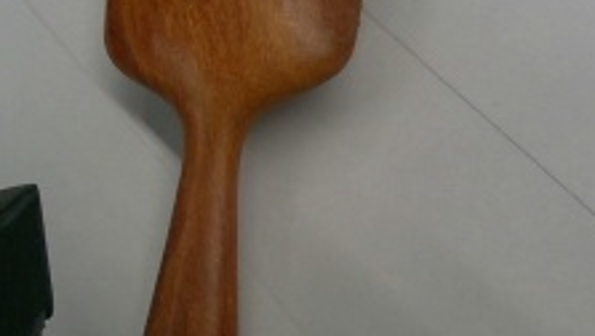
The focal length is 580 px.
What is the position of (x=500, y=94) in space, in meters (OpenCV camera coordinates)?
(0.069, -0.025, 0.200)

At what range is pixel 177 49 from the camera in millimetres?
174

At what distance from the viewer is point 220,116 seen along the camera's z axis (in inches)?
6.77

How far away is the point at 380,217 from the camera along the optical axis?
18.9cm

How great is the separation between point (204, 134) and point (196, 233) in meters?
0.029

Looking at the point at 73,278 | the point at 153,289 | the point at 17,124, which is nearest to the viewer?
the point at 153,289

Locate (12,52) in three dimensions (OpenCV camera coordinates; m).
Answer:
(-0.112, -0.045, 0.223)

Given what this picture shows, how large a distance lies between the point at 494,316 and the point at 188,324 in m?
0.092

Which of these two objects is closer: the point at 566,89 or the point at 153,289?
the point at 153,289

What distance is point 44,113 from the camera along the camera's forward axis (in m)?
0.213

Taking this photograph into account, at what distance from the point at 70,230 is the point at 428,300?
0.398 feet

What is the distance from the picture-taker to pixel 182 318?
16.1cm

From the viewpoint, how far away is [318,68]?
0.568 ft

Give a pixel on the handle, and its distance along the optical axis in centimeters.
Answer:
(193, 297), 16.3 centimeters

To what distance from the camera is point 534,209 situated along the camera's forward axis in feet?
0.611

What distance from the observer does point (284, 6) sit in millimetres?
172

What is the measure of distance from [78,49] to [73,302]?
9.7 centimetres

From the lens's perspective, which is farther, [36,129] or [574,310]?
[36,129]
